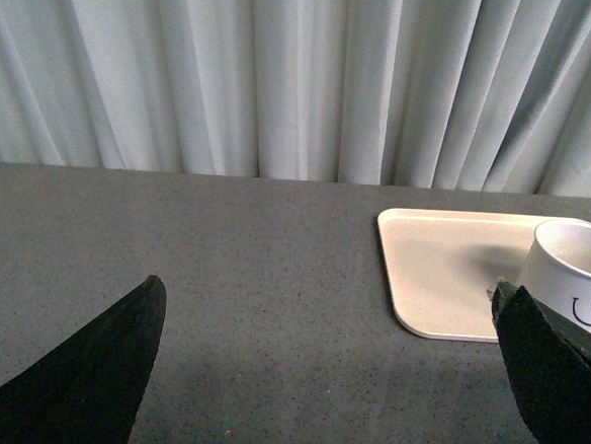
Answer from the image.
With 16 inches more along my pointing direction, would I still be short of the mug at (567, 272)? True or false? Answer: False
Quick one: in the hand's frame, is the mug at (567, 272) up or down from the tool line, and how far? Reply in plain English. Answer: The gripper's vertical error to the mug at (567, 272), expressed in its own frame, is 6.0 inches down.
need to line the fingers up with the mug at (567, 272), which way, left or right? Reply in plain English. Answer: With the gripper as reference, the mug at (567, 272) sits to the right.
